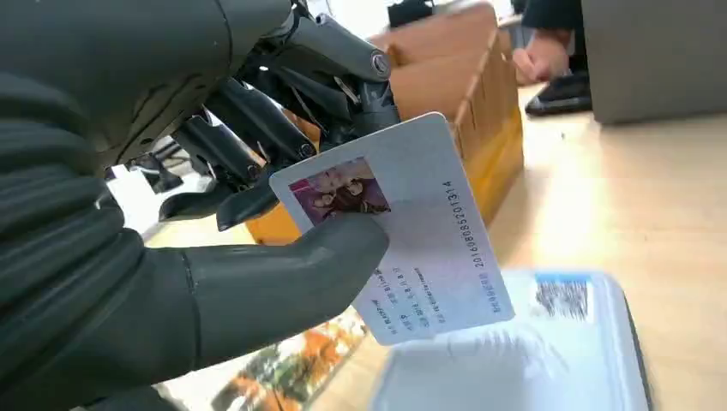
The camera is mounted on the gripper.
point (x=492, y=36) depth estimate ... 0.281 meters.
